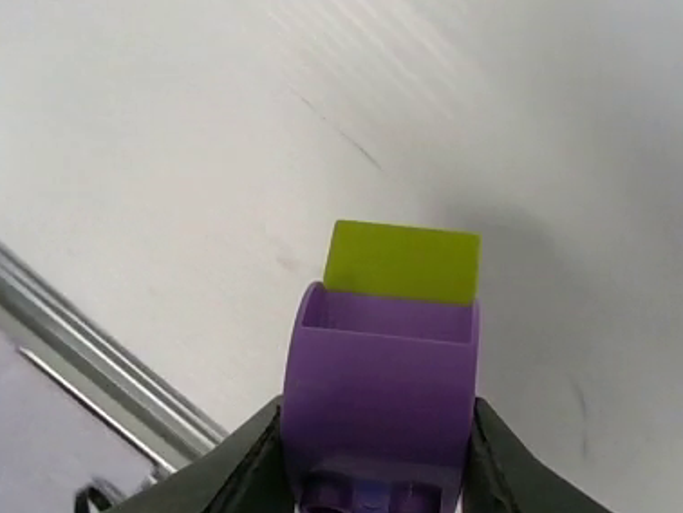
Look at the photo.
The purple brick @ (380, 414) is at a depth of 117 millimeters.
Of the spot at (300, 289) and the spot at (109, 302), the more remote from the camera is the spot at (109, 302).
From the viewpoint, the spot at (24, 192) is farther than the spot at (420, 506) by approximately 199 millimeters.
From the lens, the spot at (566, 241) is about 229 millimeters away.
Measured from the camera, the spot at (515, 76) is 216 millimeters away.
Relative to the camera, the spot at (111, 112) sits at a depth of 284 millimeters.
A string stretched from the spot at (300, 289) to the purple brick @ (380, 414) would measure 166 millimeters.
